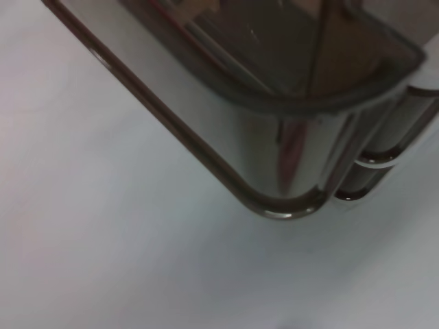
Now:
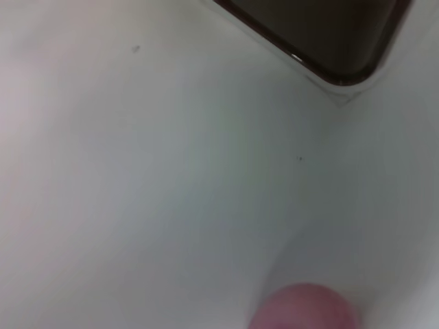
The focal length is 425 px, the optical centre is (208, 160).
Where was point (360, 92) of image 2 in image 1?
[354, 203]
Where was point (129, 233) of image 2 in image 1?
[172, 294]
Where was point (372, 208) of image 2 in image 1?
[358, 293]
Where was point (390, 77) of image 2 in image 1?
[377, 195]
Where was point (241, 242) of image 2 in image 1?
[257, 310]
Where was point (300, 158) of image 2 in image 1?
[307, 249]
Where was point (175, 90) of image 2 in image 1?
[215, 186]
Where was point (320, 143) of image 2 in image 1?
[322, 239]
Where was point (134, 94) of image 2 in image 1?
[184, 186]
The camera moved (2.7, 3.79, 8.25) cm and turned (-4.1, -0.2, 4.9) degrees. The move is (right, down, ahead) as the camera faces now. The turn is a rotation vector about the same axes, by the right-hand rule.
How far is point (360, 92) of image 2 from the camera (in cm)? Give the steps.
In image 1: (354, 203)
Lens distortion: small
Without the rotation = (354, 203) rotated by (4.1, 0.2, -4.9) degrees = (357, 160)
Shift in y = 160 - 92 = 68 px
Pixels from centre = 160 - 160 = 0 px
Depth = (focal length × move down - pixels from centre × move ahead) / shift = (425 × 3.79 - 0 × 8.25) / 68 = (1610.75 - 0) / 68 = 1610.75 / 68 = 23.7 cm
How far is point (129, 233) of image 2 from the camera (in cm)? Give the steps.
In image 1: (172, 294)
Lens distortion: small
Without the rotation = (172, 294) rotated by (4.1, 0.2, -4.9) degrees = (184, 264)
Shift in x = 184 - 129 = 55 px
Pixels from centre = 184 - 208 = -24 px
Depth = (focal length × move right - pixels from centre × move ahead) / shift = (425 × 2.7 - (-24) × 8.25) / 55 = (1147.5 - (-198)) / 55 = 1345.5 / 55 = 24.5 cm
